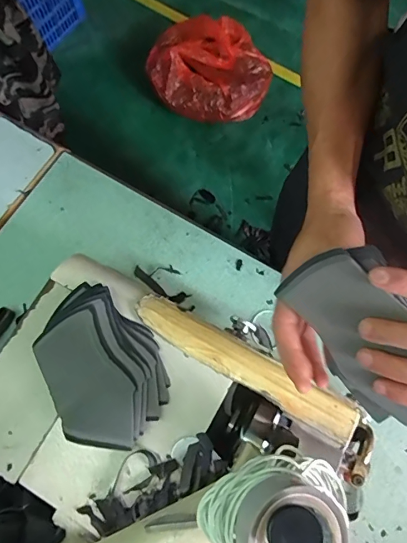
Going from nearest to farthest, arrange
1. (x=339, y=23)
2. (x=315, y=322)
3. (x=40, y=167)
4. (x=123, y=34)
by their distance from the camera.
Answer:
(x=315, y=322)
(x=339, y=23)
(x=40, y=167)
(x=123, y=34)

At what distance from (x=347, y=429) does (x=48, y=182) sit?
0.53 m

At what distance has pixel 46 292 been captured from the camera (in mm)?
434

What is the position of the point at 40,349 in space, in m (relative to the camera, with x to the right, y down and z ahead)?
(-0.159, 0.076, 0.402)

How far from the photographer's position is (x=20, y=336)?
1.376 feet

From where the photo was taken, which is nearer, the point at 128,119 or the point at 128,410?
the point at 128,410

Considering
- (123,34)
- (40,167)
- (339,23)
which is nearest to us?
(339,23)

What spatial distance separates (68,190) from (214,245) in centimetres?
23.7

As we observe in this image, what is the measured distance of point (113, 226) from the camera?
609 millimetres

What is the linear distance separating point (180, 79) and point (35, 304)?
47.45 inches

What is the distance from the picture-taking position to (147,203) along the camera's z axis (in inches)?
24.20

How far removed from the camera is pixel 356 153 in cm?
37.4

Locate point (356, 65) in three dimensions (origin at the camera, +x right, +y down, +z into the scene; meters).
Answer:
(0.134, -0.180, 0.362)

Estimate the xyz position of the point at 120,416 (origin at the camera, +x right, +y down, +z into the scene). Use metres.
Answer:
(-0.076, 0.134, 0.380)

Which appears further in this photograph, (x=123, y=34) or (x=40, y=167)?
(x=123, y=34)

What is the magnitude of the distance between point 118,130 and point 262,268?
44.21 inches

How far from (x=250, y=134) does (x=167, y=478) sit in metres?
1.31

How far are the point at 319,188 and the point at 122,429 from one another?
0.28 metres

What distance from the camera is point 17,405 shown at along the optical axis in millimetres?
401

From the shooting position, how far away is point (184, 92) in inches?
56.43

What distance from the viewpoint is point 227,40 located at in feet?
4.66

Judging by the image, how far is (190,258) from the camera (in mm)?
590

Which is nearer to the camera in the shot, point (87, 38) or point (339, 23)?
point (339, 23)
